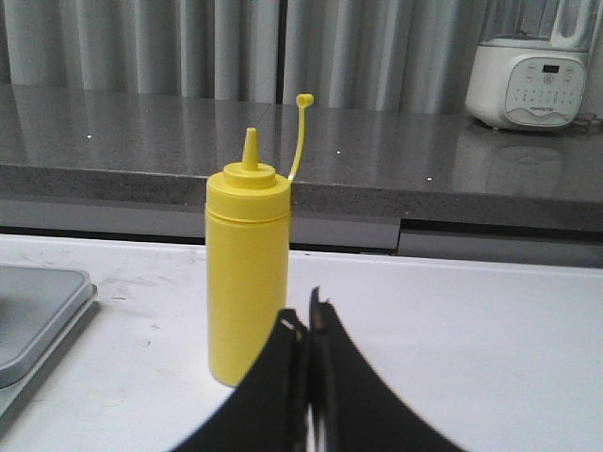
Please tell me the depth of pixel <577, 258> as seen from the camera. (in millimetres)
approx. 610 mm

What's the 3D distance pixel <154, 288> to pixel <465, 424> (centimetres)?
approx. 33 cm

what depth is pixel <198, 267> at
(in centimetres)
approx. 55 cm

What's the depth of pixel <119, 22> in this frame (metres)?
approx. 1.13 m

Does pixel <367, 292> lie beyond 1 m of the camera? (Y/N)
N

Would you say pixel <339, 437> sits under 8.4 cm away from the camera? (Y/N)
Y

